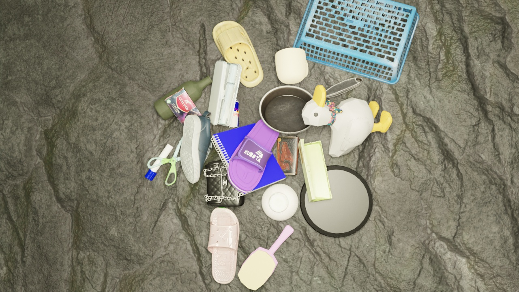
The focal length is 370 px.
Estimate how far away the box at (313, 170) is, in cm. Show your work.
Opposite edges: (303, 139), (315, 201)
True span: about 19.3 cm
Span in the image = sqrt((315 - 303)^2 + (201 - 139)^2) = 63 px
Distance from the camera = focal length * true span / span in the image = 370 * 19.3 / 63 = 113.3 cm
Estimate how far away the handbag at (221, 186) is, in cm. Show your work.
Opposite edges: (220, 160), (220, 206)
True span: about 14.4 cm
Span in the image = 206 - 160 = 46 px
Distance from the camera = focal length * true span / span in the image = 370 * 14.4 / 46 = 115.8 cm
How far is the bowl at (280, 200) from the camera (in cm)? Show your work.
Opposite edges: (261, 202), (298, 202)
True span: about 11.8 cm
Span in the image = 298 - 261 = 37 px
Distance from the camera = focal length * true span / span in the image = 370 * 11.8 / 37 = 118.0 cm
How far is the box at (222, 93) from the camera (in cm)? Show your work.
Opposite edges: (226, 62), (216, 125)
True span: about 21.0 cm
Span in the image = sqrt((226 - 216)^2 + (125 - 62)^2) = 64 px
Distance from the camera = focal length * true span / span in the image = 370 * 21.0 / 64 = 121.4 cm
